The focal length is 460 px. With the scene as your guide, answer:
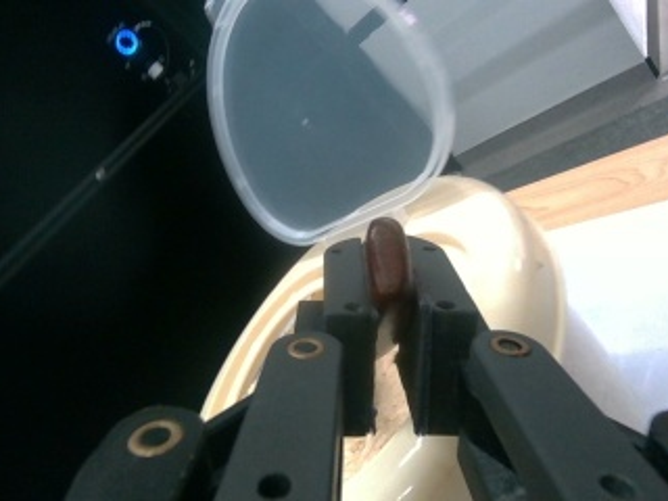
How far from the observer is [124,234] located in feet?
3.852

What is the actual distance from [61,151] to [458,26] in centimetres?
139.8

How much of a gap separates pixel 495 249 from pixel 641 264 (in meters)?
0.191

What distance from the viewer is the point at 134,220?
3.921 ft

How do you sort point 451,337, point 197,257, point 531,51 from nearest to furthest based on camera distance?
1. point 451,337
2. point 197,257
3. point 531,51

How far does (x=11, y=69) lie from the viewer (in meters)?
1.089

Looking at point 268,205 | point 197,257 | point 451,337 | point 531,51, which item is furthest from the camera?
point 531,51

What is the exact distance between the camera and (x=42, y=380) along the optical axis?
3.314ft

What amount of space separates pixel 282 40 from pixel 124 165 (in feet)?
3.689

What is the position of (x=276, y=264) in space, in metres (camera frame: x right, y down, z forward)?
(-0.182, 0.043, 1.447)

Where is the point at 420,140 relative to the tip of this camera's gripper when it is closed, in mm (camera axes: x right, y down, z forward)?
(26, -52, 78)

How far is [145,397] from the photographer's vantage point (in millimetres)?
1143

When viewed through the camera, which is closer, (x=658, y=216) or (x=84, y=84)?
(x=658, y=216)

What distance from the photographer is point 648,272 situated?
28.0cm

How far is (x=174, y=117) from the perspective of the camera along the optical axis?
131.4 cm

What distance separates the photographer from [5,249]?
1.008m

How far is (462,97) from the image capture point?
1.892m

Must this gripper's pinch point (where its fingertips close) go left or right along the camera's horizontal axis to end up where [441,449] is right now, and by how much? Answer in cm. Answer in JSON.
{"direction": "right", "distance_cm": 1.9}

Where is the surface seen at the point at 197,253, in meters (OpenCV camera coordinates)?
(-0.386, 0.009, 1.288)

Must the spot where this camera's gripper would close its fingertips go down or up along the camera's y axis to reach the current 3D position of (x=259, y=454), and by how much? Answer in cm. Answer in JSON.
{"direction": "down", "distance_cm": 1.7}

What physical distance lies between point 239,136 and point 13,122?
108.3 centimetres

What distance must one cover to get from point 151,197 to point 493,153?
1.416m

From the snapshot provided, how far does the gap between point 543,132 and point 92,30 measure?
5.241 feet

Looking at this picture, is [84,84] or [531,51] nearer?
[84,84]

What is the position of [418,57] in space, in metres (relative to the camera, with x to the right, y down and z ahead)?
(0.032, -0.073, 0.170)

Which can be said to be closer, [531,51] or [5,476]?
[5,476]

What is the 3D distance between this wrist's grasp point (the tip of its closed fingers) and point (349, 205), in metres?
0.134
